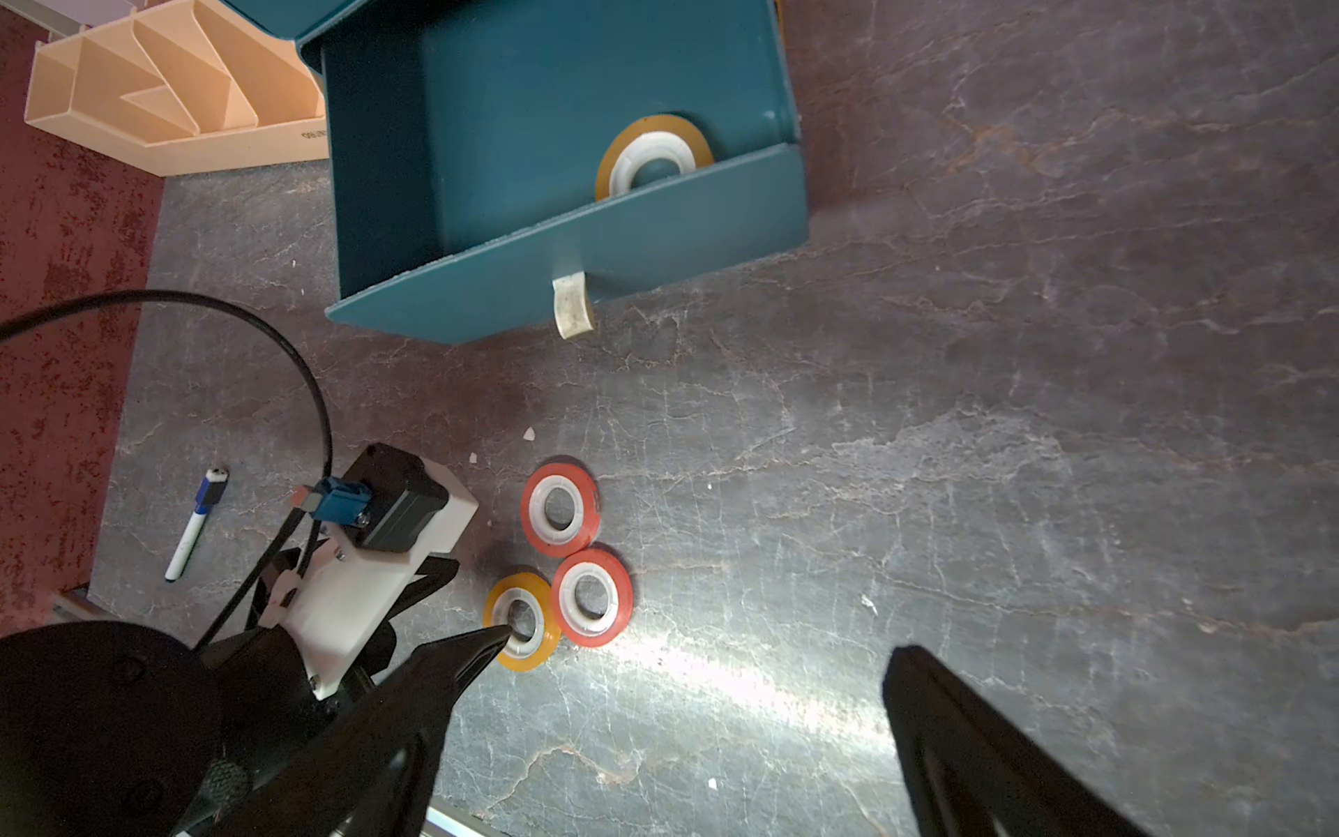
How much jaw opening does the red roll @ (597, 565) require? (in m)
About 0.053 m.
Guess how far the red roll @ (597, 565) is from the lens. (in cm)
About 28.1 cm.
